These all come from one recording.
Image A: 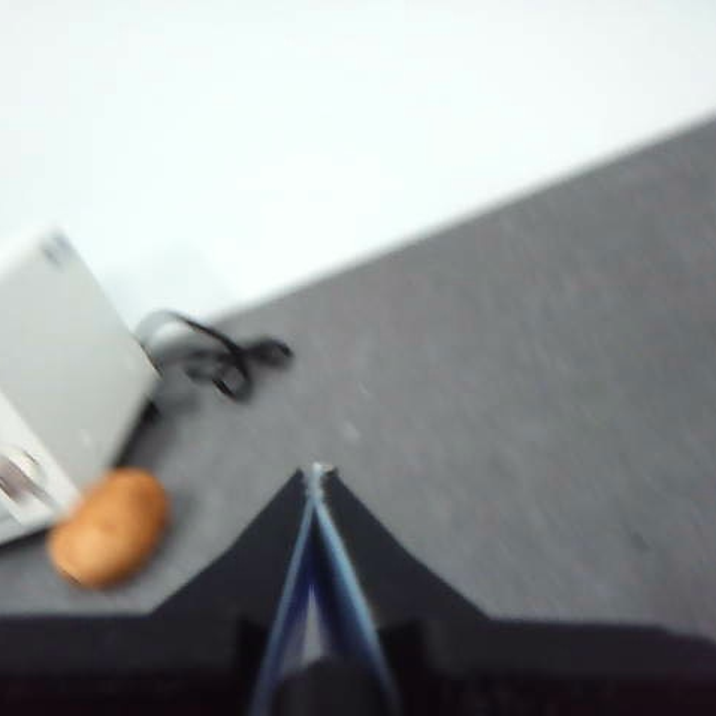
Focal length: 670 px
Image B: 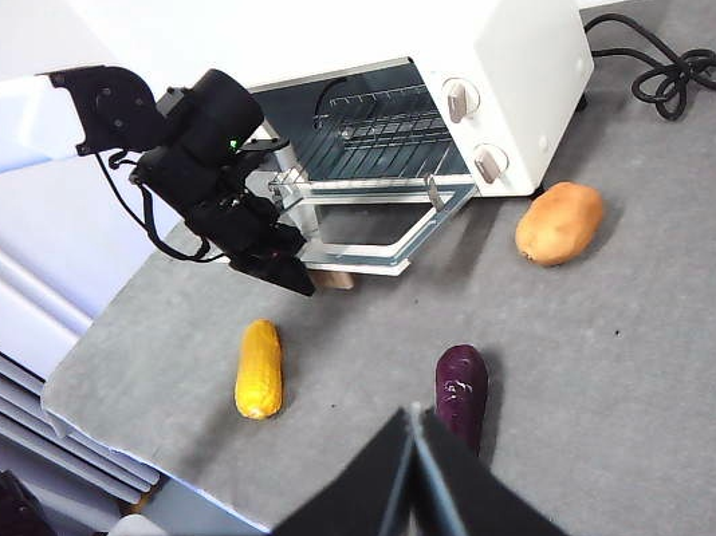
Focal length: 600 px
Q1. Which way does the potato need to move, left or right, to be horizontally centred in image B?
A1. left

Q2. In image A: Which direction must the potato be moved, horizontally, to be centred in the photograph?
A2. right

